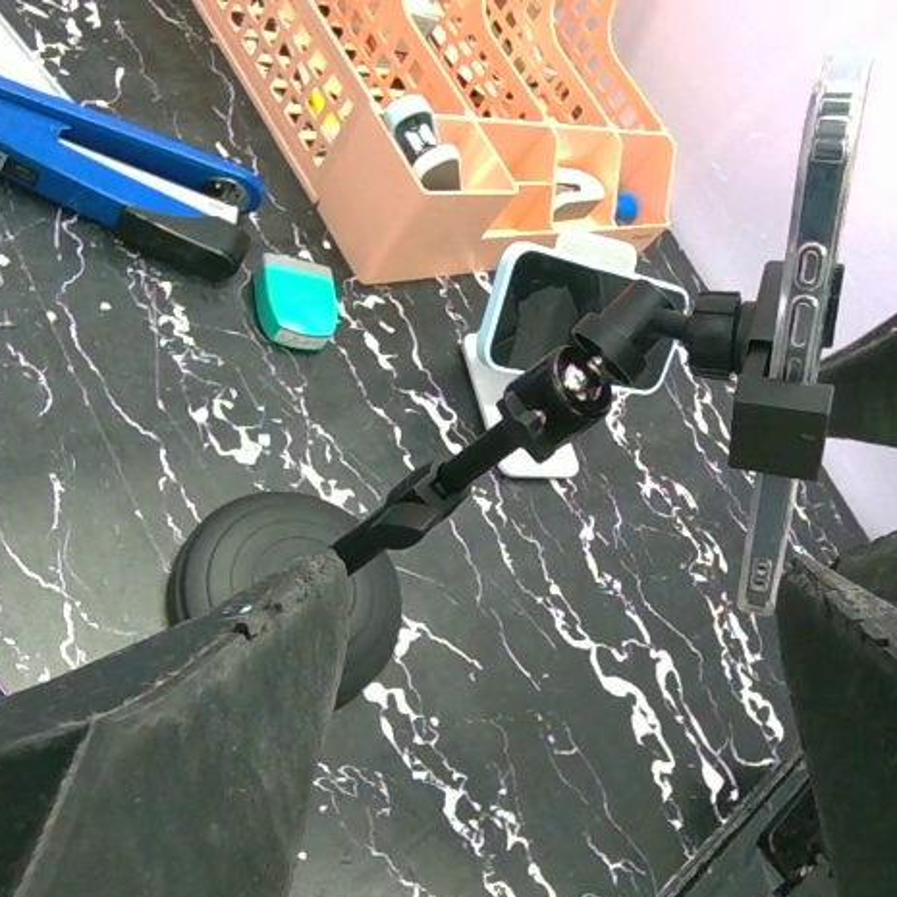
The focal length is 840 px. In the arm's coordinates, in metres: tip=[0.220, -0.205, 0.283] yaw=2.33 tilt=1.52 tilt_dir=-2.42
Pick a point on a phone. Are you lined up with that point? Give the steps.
Phone: at (845, 72)
Going straight down, the gripper lands at: (145, 842)
Offset right in the picture ≈ 0.023 m
Offset up in the picture ≈ 0.097 m
Picture right, in the arm's axes = (cos(yaw), sin(yaw)) = (cos(2.33), sin(2.33)) = (-0.688, 0.725)
Picture up, in the arm's axes = (-sin(yaw), cos(yaw)) = (-0.725, -0.688)
Move = offset right × picture right + offset up × picture up = 0.023 × (-0.688, 0.725) + 0.097 × (-0.725, -0.688) = (-0.086, -0.050) m
New position = tip + move = (0.220, -0.205) + (-0.086, -0.050) = (0.134, -0.255) m
Length of the move = √((-0.086)² + (-0.050)²) = 0.099 m
Lined up (within 0.02 m)? 0.099 ≥ 0.02, so no
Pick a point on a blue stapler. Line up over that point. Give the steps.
Blue stapler: at (85, 159)
Going straight down, the gripper lands at: (145, 842)
Offset right in the picture ≈ -0.128 m
Offset up in the picture ≈ 0.309 m
Picture right, in the arm's axes = (cos(yaw), sin(yaw)) = (cos(2.33), sin(2.33)) = (-0.688, 0.725)
Picture up, in the arm's axes = (-sin(yaw), cos(yaw)) = (-0.725, -0.688)
Move = offset right × picture right + offset up × picture up = -0.128 × (-0.688, 0.725) + 0.309 × (-0.725, -0.688) = (-0.136, -0.305) m
New position = tip + move = (0.220, -0.205) + (-0.136, -0.305) = (0.084, -0.510) m
Length of the move = √((-0.136)² + (-0.305)²) = 0.334 m
Already lined up (within 0.02 m)? 0.334 ≥ 0.02, so no
